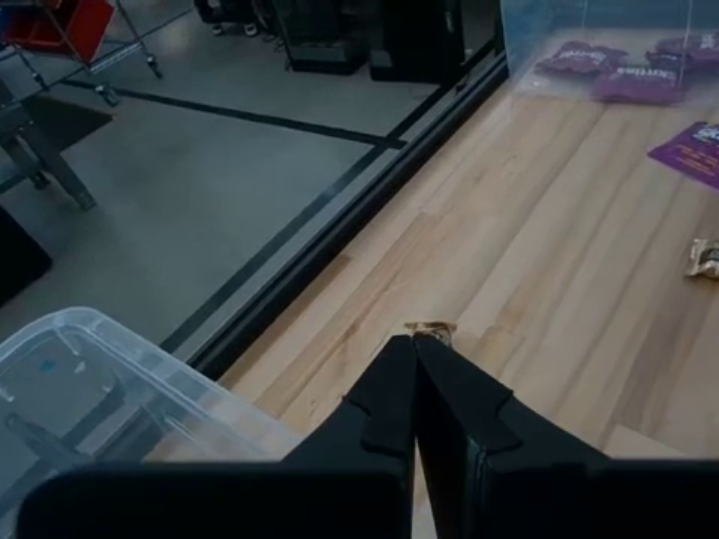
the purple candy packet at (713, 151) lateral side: Right.
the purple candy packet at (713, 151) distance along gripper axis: 314 millimeters.
